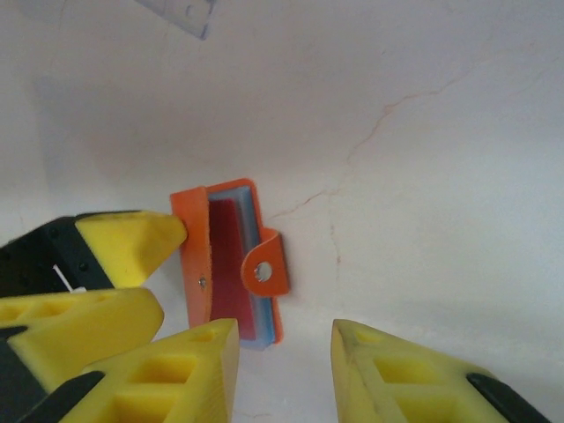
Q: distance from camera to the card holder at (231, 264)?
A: 206 mm
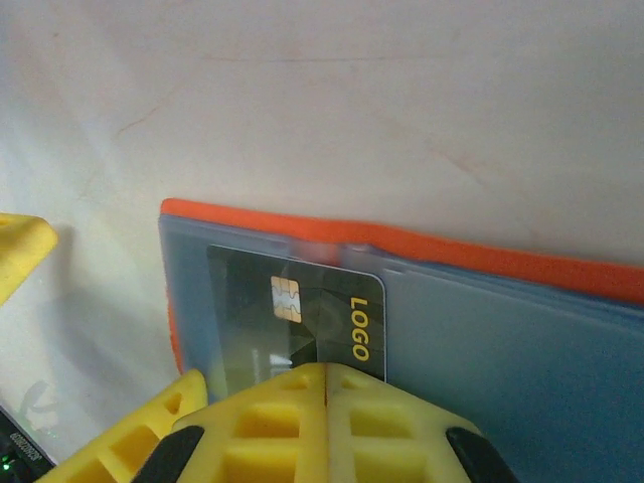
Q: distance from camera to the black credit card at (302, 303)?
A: 101 mm
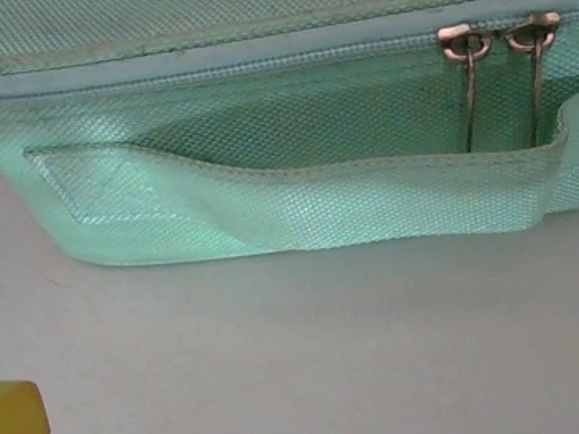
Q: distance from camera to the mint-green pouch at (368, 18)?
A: 140 mm
